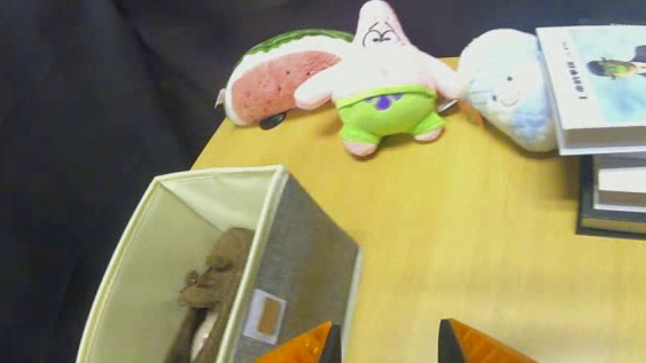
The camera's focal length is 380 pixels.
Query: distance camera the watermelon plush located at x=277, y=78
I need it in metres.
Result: 0.588 metres.
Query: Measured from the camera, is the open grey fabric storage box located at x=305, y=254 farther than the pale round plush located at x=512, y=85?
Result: No.
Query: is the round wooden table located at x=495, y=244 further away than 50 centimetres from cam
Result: No.
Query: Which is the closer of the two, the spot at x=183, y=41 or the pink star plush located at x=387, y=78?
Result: The pink star plush located at x=387, y=78.
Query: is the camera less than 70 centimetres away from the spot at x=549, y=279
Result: Yes.
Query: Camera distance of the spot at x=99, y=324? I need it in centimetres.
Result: 31.0 centimetres.
